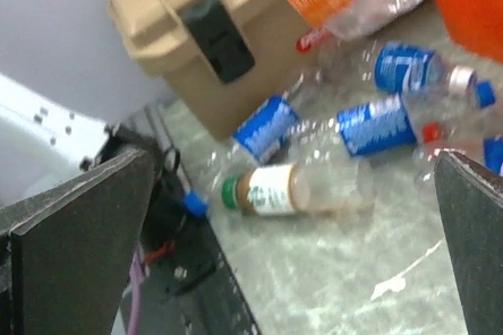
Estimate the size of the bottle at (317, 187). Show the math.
Real span: about 17.3 cm
Edge pixels: (221, 195), (372, 184)
Span in pixels = sqrt((372 - 221)^2 + (195 - 184)^2) = 151 px
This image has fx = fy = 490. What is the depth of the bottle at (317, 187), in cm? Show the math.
Depth = focal length * real span / span in pixels = 490 * 17.3 / 151 = 56.1 cm
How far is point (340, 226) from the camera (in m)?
0.516
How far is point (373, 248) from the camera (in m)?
0.482
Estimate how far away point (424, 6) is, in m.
0.748
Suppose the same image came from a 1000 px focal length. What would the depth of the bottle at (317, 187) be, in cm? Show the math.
Depth = focal length * real span / span in pixels = 1000 * 17.3 / 151 = 114.6 cm
